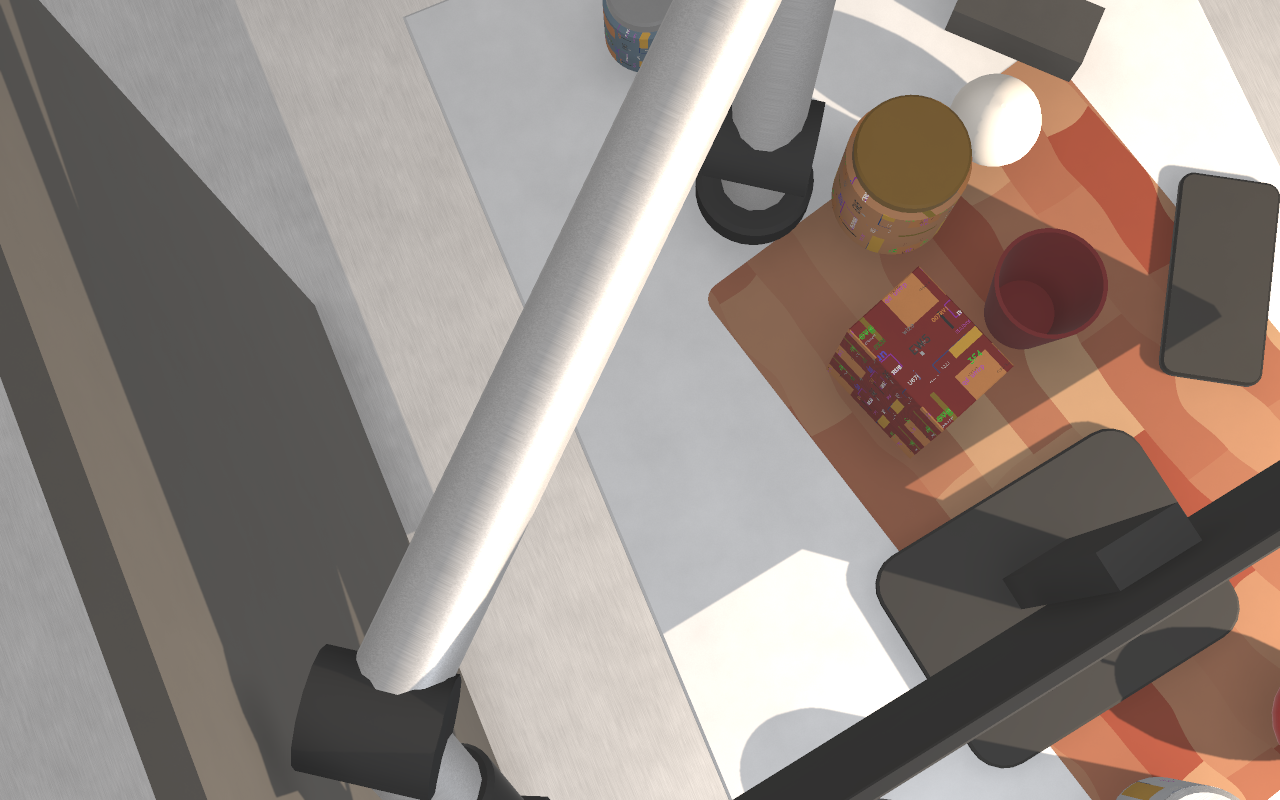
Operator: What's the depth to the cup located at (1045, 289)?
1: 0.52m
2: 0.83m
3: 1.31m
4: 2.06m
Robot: 3: 1.31m
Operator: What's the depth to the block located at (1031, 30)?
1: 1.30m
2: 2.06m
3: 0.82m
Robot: 1: 1.30m
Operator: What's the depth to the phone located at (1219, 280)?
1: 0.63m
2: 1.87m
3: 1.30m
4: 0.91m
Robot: 3: 1.30m
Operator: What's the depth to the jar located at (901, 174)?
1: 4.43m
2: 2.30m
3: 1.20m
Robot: 3: 1.20m
